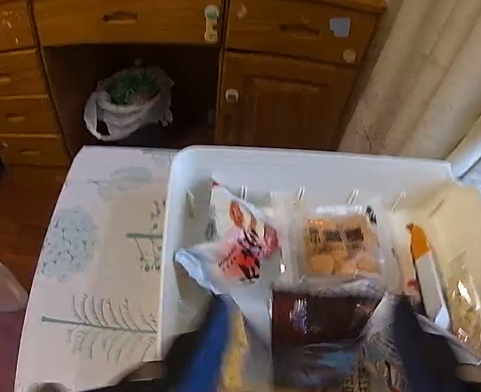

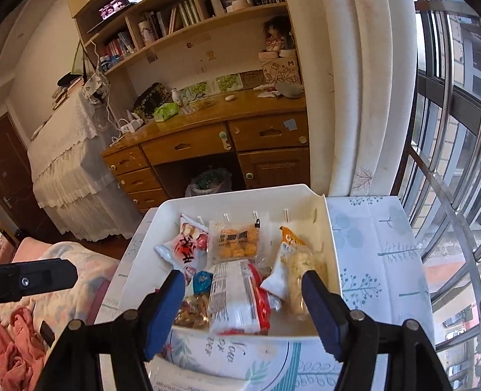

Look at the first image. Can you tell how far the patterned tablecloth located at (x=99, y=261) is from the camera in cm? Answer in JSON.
{"answer_cm": 33.6}
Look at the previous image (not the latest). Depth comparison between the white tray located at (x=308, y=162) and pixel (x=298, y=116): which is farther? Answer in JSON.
{"answer": "pixel (x=298, y=116)"}
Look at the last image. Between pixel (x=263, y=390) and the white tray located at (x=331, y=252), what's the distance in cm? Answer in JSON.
{"answer_cm": 21.5}
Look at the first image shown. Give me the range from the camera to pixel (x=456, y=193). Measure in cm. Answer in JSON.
{"answer_cm": 34.8}
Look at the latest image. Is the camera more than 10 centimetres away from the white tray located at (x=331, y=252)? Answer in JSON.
{"answer": true}
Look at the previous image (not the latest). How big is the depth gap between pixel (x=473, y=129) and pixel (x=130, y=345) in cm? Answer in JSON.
{"answer_cm": 7.7}
